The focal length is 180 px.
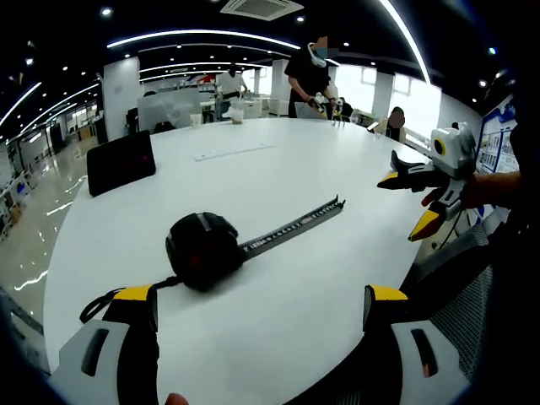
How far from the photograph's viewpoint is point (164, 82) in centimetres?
444.4

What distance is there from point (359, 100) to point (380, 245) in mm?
6236

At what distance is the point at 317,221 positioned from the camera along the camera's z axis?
12.43 inches

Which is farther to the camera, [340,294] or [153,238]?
[153,238]

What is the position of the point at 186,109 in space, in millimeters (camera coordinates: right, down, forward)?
(-548, -662, 1015)

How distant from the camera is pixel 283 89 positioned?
5.24 metres

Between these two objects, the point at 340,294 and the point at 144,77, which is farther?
the point at 144,77

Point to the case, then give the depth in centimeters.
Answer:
(204, 248), 17.3 centimeters

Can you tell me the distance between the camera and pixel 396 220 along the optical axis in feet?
1.12

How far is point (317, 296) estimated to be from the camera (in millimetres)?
207

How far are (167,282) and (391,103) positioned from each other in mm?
6088

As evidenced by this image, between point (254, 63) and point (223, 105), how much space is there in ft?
15.12

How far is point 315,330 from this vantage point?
0.554ft

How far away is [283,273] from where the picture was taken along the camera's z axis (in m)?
0.23

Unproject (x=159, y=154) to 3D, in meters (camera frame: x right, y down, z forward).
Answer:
(-0.406, -0.193, 0.580)

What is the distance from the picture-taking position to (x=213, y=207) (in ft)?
1.12

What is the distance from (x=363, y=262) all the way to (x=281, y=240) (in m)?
0.14

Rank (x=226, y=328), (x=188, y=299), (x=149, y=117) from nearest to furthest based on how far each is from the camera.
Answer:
(x=226, y=328), (x=188, y=299), (x=149, y=117)
